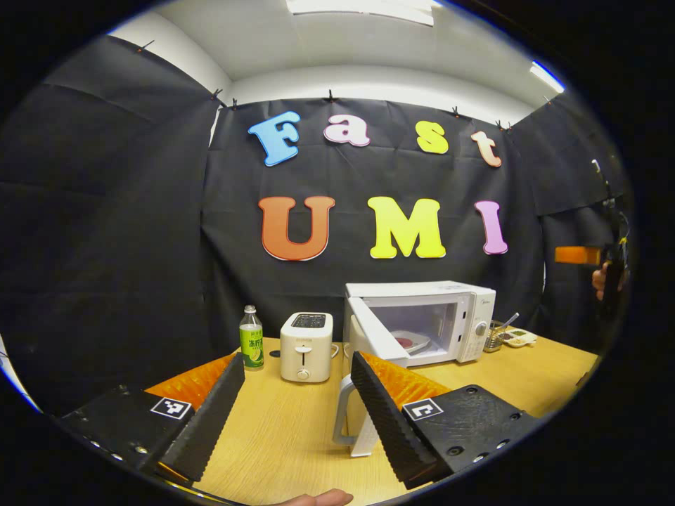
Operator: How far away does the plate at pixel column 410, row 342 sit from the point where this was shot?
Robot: I'd say 62.9 cm.
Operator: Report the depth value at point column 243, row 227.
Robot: About 85.6 cm.
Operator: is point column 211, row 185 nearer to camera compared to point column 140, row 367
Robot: no
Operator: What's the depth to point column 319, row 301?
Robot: 86.3 cm from the camera.
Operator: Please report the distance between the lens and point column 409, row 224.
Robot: 92.8 cm, roughly.
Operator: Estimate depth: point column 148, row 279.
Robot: 54.7 cm from the camera.
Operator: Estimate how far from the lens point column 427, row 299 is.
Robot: That's 52.8 cm.
